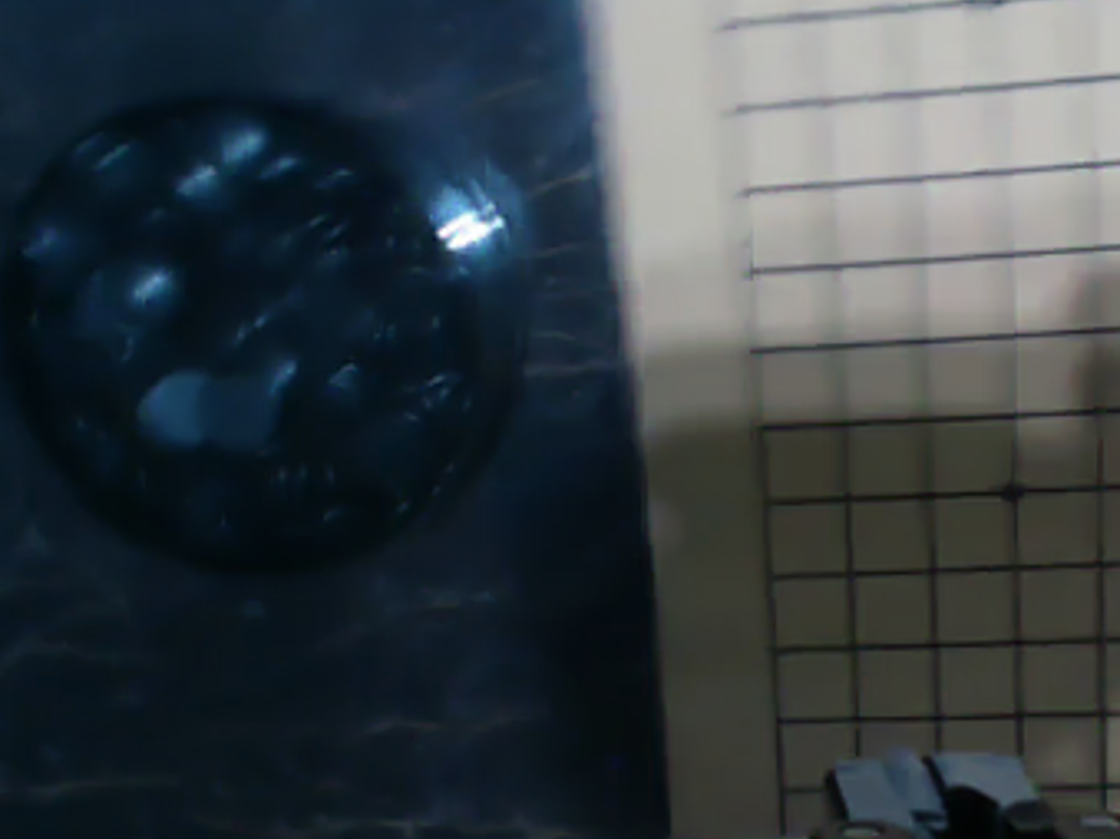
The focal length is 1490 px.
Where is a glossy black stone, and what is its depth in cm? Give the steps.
Location: (265, 285)
Edges: (261, 104), (261, 566)
Apparent size = 566 - 104 = 462 px
Physical size ≈ 12.0 cm
Distance from the camera = focal length * physical size / apparent size = 1490 * 12.0 / 462 = 38.7 cm
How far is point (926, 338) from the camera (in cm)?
42.2
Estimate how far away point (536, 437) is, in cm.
43.7
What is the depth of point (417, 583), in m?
0.449
